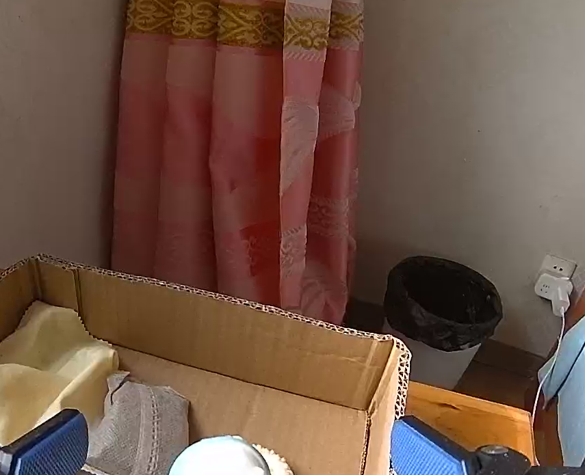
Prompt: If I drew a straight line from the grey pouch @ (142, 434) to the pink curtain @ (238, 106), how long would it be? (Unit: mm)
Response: 529mm.

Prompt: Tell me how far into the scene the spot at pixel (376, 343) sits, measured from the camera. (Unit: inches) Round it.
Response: 11in.

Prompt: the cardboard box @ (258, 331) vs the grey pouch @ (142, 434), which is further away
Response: The cardboard box.

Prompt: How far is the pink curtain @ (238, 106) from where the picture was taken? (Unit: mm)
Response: 683mm.

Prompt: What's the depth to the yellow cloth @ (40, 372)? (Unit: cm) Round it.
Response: 25cm.

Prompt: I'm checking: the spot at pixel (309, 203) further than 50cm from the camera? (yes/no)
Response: Yes.

